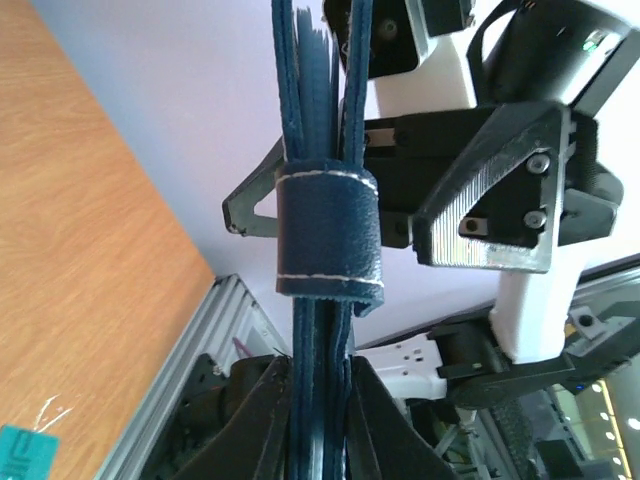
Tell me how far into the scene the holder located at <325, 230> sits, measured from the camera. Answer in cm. 7.0 centimeters.
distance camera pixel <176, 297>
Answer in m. 0.598 meters.
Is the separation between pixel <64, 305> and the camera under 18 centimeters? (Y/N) N.
